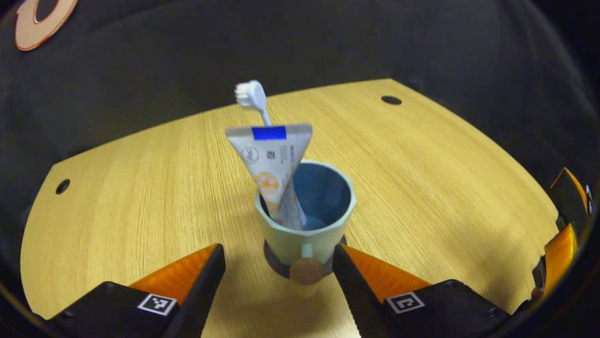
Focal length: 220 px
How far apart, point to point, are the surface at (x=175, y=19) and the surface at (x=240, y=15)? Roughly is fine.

around 134 millimeters

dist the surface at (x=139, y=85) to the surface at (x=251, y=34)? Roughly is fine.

around 269 millimeters

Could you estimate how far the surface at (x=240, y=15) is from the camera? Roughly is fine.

around 314 millimeters

